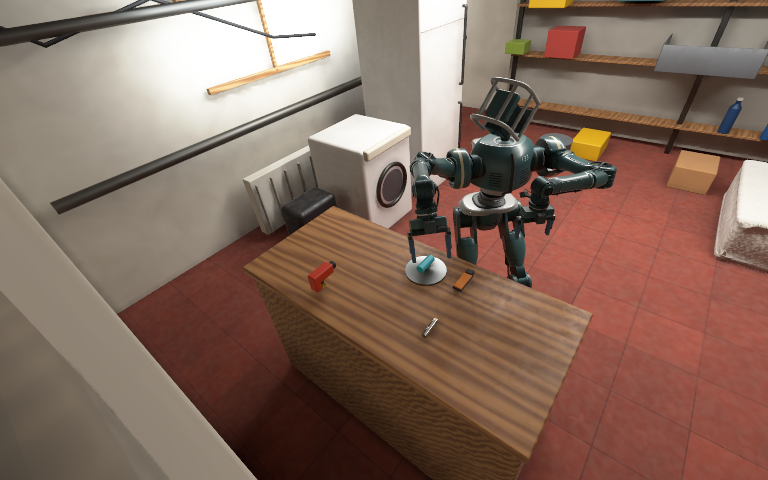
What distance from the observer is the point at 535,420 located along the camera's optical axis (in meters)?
1.057

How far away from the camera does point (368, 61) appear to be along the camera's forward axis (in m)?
3.079

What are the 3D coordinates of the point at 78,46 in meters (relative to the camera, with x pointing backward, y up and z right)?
(-2.032, 1.096, -1.731)

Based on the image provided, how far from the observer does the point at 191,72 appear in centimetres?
252.8

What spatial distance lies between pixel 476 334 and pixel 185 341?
206.5cm

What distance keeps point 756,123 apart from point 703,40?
3.065 feet

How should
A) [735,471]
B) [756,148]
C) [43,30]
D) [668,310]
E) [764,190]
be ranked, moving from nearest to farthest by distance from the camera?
[735,471]
[43,30]
[668,310]
[764,190]
[756,148]

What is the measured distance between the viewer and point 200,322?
8.405ft

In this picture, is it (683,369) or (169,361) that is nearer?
(683,369)

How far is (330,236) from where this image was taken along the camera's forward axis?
1833mm

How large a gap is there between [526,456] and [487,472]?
0.330 meters

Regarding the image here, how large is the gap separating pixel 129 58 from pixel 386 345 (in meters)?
2.383

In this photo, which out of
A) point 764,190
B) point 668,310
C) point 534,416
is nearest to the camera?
point 534,416

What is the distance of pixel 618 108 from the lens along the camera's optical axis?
4.002 meters

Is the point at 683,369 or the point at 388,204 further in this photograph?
the point at 388,204

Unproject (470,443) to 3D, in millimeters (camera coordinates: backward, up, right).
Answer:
(-1201, -681, 290)

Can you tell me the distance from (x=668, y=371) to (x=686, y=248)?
1.222 m

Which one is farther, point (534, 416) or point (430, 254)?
point (430, 254)

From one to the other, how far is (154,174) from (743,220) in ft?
13.342

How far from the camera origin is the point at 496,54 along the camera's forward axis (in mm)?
4786

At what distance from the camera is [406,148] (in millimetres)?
2990

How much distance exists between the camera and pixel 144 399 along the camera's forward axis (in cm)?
2.9

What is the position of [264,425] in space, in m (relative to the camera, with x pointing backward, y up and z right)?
(-1.953, -1.010, -0.651)
